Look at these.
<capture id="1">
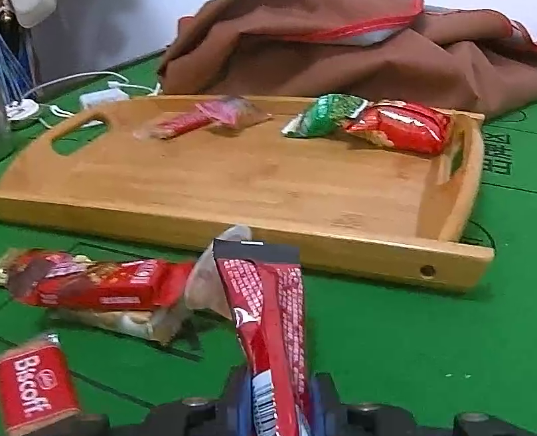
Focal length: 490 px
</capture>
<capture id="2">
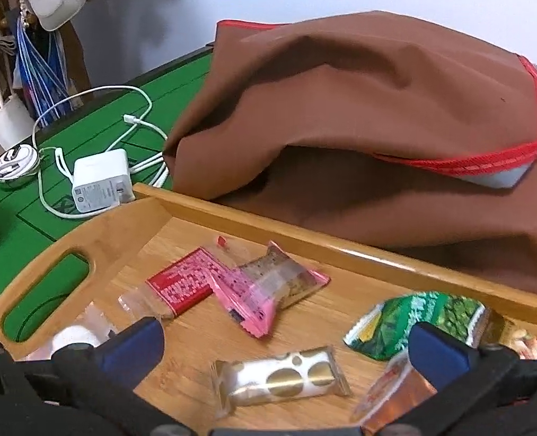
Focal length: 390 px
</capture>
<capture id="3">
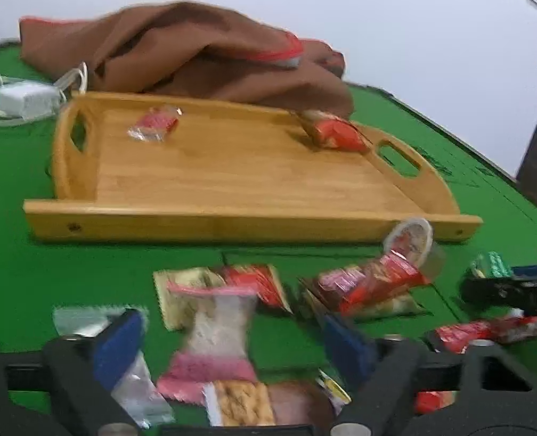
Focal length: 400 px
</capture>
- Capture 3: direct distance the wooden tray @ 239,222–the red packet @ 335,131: 0.23 meters
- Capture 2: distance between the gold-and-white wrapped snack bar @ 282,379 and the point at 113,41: 1.06 meters
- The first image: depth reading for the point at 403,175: 0.35 meters
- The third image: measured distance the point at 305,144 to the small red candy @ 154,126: 0.17 meters
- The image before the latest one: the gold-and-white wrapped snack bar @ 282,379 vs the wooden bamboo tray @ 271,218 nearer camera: The gold-and-white wrapped snack bar
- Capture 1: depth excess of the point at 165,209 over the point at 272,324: 0.14 meters
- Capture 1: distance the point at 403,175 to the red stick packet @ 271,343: 0.24 meters
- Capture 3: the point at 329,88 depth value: 0.51 meters
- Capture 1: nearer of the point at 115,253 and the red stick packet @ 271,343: The red stick packet @ 271,343
